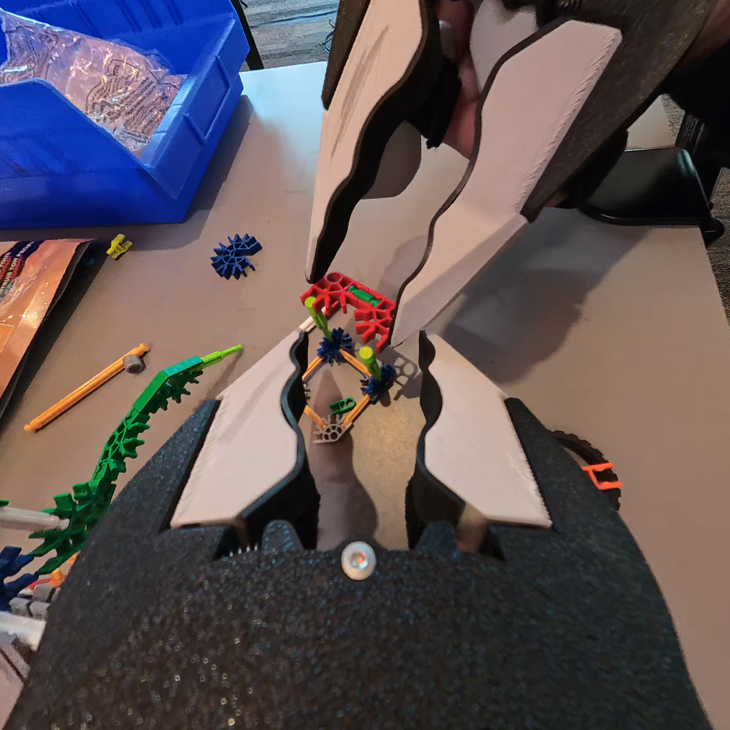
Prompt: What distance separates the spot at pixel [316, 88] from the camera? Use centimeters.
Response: 30.2

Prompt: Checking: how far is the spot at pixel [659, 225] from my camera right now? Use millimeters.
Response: 182

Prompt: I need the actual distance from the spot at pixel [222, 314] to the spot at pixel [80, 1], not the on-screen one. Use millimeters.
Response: 342

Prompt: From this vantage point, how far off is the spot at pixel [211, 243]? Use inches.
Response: 9.4

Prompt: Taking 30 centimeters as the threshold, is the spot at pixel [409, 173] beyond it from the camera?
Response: No.

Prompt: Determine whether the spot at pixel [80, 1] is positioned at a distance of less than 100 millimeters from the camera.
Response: No.

